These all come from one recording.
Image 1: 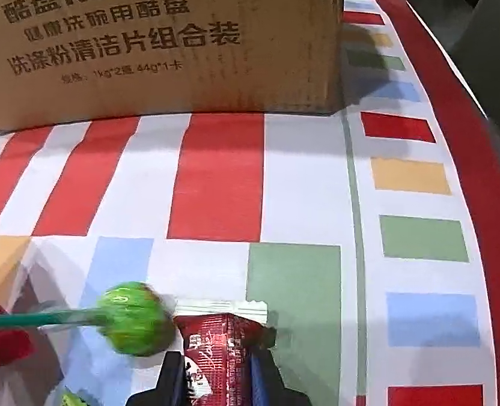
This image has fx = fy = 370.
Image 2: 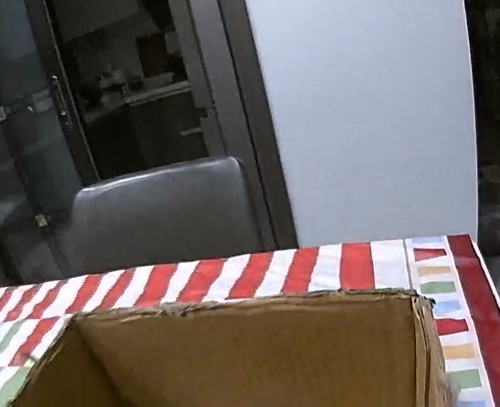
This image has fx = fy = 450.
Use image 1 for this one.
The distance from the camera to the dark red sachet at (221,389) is 10.0 centimetres.
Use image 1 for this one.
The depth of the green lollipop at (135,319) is 11.5 centimetres.
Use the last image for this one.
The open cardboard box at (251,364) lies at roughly 26.5 centimetres from the camera.
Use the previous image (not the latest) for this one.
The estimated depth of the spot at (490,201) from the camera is 15.9 centimetres.
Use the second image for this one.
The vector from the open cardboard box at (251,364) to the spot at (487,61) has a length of 374.6 centimetres.
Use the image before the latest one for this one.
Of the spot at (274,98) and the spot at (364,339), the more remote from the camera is the spot at (274,98).
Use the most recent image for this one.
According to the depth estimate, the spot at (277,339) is 25.2 centimetres from the camera.
